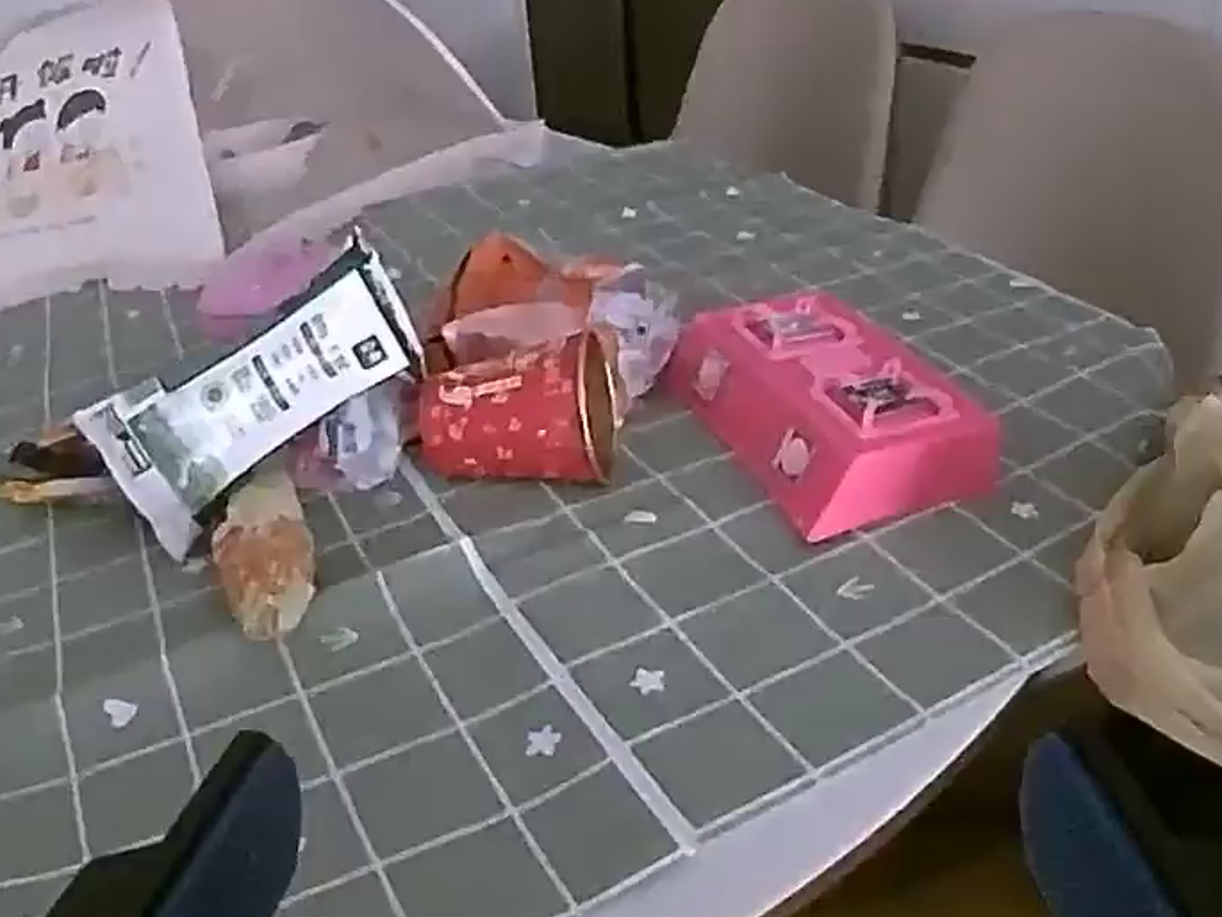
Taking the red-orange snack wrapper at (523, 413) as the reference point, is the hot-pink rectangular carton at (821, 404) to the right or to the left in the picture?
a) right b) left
a) right
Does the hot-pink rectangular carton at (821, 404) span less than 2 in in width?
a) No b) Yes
a) No
